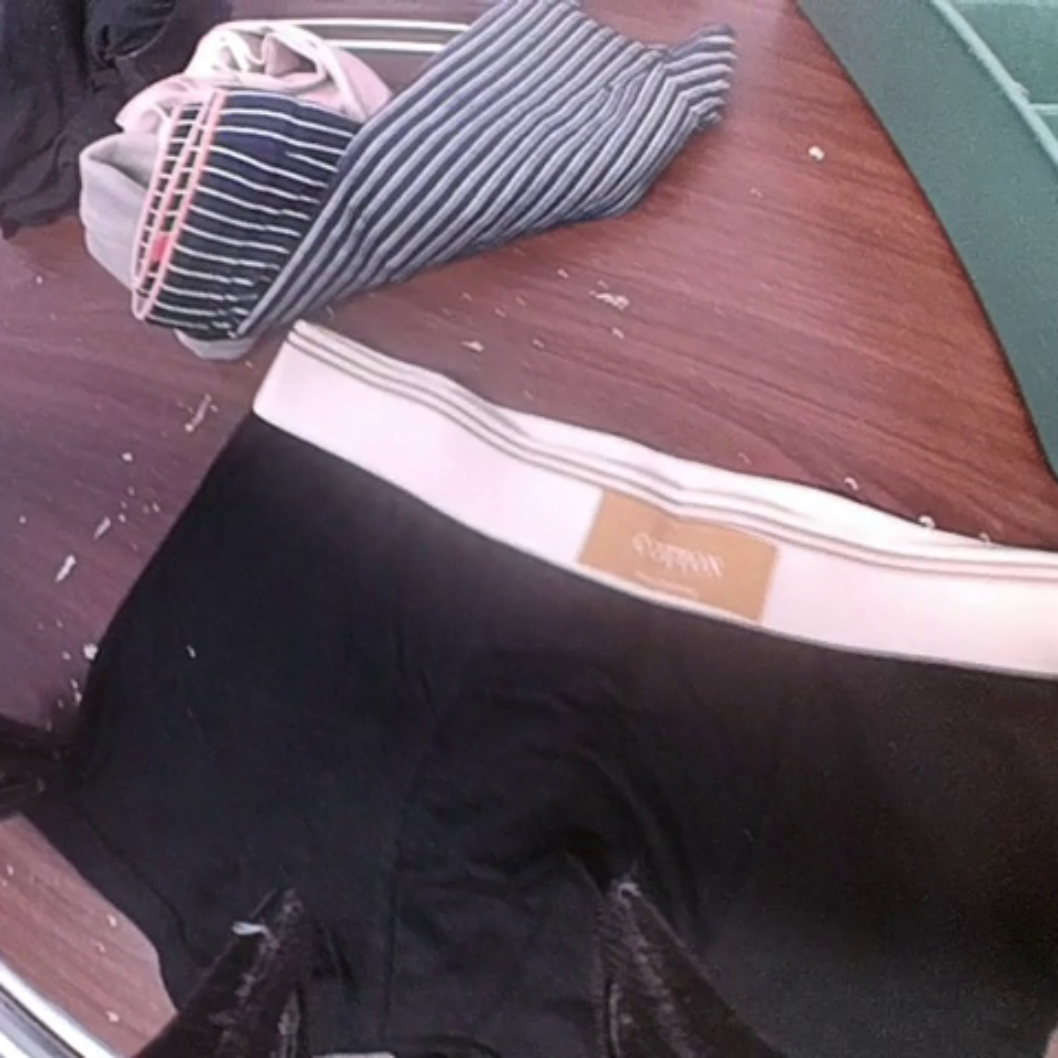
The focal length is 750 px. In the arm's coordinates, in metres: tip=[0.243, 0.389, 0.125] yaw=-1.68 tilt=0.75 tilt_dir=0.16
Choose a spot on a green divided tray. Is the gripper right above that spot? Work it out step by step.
Green divided tray: at (1006, 98)
Going straight down, the gripper lands at: (550, 837)
Error right in the image ≈ 0.157 m
Error up in the image ≈ 0.180 m
Image right, in the arm's axes = (cos(yaw), sin(yaw)) = (cos(-1.68), sin(-1.68)) = (-0.109, -0.994)
Image up, in the arm's axes = (-sin(yaw), cos(yaw)) = (0.994, -0.109)
Move = error right × image right + error up × image up = 0.157 × (-0.109, -0.994) + 0.180 × (0.994, -0.109) = (0.162, -0.176) m
New position = tip + move = (0.243, 0.389) + (0.162, -0.176) = (0.405, 0.213) m
Distance to move = √(0.162² + (-0.176)²) = 0.239 m
Lined up (within 0.02 m)? 0.239 ≥ 0.02, so no
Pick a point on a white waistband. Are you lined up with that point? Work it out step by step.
White waistband: at (790, 560)
Going straight down, the gripper lands at: (550, 837)
Error right in the image ≈ 0.076 m
Error up in the image ≈ 0.075 m
Image right, in the arm's axes = (cos(yaw), sin(yaw)) = (cos(-1.68), sin(-1.68)) = (-0.109, -0.994)
Image up, in the arm's axes = (-sin(yaw), cos(yaw)) = (0.994, -0.109)
Move = error right × image right + error up × image up = 0.076 × (-0.109, -0.994) + 0.075 × (0.994, -0.109) = (0.066, -0.084) m
New position = tip + move = (0.243, 0.389) + (0.066, -0.084) = (0.309, 0.305) m
Distance to move = √(0.066² + (-0.084)²) = 0.107 m
Lined up (within 0.02 m)? 0.107 ≥ 0.02, so no
